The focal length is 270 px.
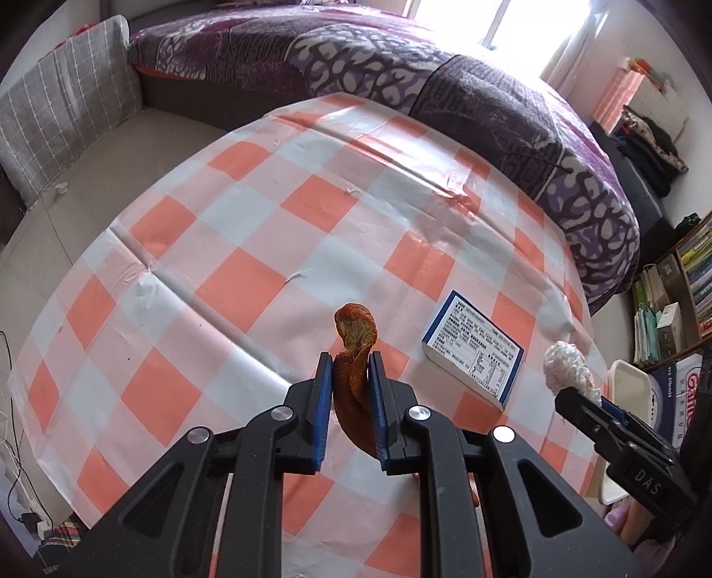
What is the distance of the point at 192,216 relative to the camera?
0.221 meters

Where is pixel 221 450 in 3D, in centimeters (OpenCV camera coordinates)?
(-3.6, 4.4, 6.2)

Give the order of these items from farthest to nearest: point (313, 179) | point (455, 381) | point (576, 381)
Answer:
point (313, 179)
point (455, 381)
point (576, 381)

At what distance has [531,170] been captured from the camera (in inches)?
13.75

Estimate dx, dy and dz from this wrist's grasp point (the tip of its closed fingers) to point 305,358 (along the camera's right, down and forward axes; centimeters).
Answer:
(-3.2, 1.1, 6.1)

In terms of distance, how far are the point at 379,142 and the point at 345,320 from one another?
276mm

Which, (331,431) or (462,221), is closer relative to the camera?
(331,431)

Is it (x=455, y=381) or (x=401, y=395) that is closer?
(x=401, y=395)

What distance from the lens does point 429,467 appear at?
53 millimetres

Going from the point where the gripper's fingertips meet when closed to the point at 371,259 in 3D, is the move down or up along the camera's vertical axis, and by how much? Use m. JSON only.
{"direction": "up", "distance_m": 0.065}

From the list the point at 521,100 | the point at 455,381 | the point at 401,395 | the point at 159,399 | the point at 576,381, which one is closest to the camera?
the point at 401,395

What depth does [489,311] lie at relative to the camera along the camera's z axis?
239 millimetres

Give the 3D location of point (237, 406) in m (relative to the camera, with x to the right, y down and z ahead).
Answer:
(-0.078, 0.078, 0.167)

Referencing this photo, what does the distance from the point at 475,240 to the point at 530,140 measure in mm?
263

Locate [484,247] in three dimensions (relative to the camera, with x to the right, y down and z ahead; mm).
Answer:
(142, -50, 264)

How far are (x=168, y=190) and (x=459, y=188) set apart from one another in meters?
0.330

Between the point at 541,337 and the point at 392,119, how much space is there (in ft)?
1.183

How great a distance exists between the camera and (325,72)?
15.42 inches

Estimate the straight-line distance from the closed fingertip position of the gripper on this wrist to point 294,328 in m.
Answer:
0.081

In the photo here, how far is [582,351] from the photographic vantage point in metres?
0.241

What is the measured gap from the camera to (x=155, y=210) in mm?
215

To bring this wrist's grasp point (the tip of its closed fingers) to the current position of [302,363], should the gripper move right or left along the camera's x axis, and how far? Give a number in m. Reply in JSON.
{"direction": "left", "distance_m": 0.034}

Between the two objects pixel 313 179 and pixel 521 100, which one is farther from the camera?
pixel 521 100

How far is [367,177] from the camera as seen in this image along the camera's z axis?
27.3cm

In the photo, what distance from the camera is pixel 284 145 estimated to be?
0.276m

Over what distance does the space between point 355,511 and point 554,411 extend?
21.6cm

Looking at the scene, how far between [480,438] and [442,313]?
148mm
